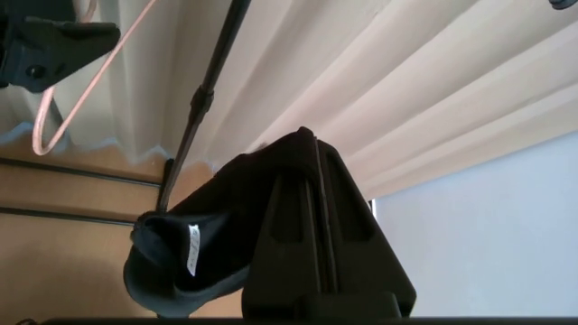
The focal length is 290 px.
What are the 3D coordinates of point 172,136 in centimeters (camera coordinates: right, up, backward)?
(-41.8, 9.0, -105.4)

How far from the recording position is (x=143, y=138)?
1031mm

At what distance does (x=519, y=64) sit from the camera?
628mm

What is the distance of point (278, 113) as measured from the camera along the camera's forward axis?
0.84 meters

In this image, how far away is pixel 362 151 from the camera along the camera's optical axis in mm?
1072

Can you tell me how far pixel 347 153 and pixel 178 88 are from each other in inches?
24.31

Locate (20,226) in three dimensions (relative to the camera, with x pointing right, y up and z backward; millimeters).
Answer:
(-875, -210, -945)

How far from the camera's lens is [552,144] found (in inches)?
35.09

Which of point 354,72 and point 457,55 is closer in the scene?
point 457,55

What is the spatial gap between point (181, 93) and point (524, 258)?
3.703ft

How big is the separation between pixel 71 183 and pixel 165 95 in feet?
1.76

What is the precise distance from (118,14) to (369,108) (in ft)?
2.07

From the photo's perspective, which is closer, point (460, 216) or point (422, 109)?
point (422, 109)

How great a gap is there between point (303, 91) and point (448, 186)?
2.592ft

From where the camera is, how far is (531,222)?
2.944 ft

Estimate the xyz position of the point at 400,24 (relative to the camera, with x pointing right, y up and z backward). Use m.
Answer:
(0.221, 0.271, -0.581)

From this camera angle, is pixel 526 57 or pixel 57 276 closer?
pixel 526 57

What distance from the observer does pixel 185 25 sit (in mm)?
628

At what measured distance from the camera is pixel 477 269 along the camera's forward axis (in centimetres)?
100.8

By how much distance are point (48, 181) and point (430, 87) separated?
125.9 cm

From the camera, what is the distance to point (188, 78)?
2.464 feet

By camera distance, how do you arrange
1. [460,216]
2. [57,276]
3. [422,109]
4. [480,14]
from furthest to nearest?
[460,216]
[57,276]
[422,109]
[480,14]

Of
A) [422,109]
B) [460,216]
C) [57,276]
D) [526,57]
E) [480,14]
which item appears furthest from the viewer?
[460,216]
